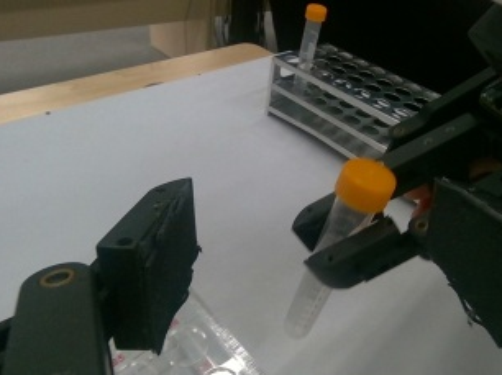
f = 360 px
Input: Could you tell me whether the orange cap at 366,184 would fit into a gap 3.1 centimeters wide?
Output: Yes
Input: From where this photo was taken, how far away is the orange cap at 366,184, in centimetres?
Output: 12.8
